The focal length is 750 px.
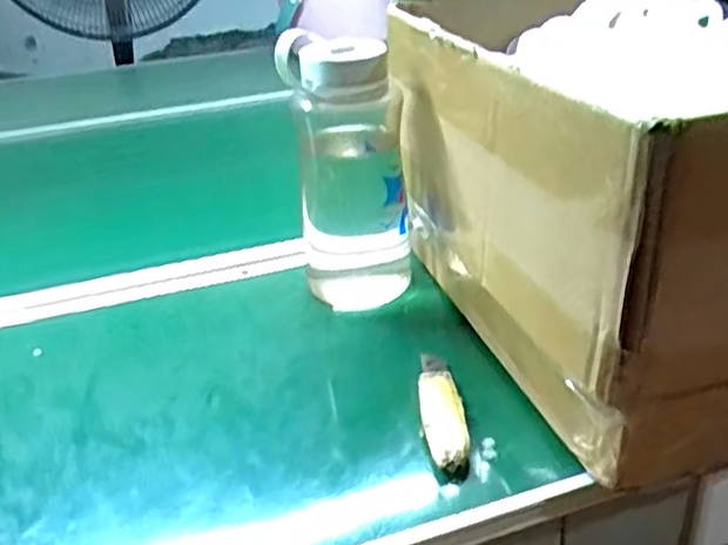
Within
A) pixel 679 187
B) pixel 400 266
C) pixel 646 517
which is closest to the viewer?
pixel 679 187

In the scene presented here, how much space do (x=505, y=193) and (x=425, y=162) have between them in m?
0.14

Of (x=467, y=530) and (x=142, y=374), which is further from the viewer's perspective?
(x=142, y=374)

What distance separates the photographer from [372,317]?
0.60 meters

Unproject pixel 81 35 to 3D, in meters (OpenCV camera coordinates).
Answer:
(-0.554, -0.464, 1.473)

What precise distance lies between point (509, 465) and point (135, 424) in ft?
0.80

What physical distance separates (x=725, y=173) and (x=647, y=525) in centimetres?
28.3

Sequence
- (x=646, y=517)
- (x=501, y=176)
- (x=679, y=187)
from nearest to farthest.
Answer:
(x=679, y=187) → (x=501, y=176) → (x=646, y=517)

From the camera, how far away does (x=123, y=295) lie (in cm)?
63.5

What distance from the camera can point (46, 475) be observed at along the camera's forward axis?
465 mm

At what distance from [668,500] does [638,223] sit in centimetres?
26.1

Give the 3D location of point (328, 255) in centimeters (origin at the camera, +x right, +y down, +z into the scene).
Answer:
(-3.3, -1.6, 68.6)

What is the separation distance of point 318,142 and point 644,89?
0.25 metres

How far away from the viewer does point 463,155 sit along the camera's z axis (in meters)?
0.52

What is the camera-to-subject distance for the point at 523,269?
0.45 m

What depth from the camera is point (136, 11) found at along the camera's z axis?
4.750ft

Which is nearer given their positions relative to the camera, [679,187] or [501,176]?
[679,187]

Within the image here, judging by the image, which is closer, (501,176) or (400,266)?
(501,176)

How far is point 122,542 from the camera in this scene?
0.41 m

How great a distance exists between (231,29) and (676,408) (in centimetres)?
220.1

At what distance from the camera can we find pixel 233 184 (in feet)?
3.92

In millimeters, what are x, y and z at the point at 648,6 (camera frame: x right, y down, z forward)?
(213, -199, 562)

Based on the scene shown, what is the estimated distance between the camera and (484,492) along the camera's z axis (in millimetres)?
430
